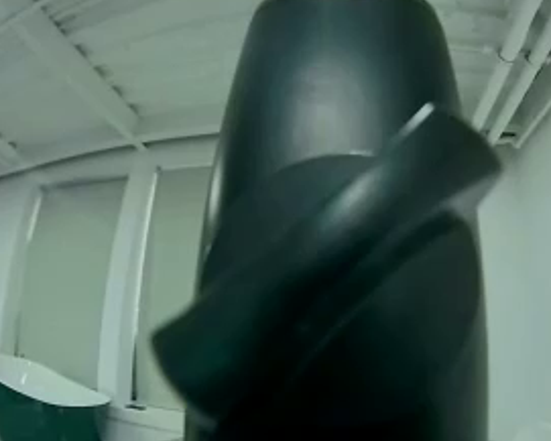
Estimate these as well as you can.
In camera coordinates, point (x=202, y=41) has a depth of 1.94 metres.
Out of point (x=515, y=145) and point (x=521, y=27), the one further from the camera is point (x=515, y=145).
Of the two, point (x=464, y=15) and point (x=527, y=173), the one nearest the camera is point (x=464, y=15).
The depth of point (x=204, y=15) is 1.75 metres.
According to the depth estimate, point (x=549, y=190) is 1.41 metres from the camera.
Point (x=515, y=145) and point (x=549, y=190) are 0.58 metres apart.
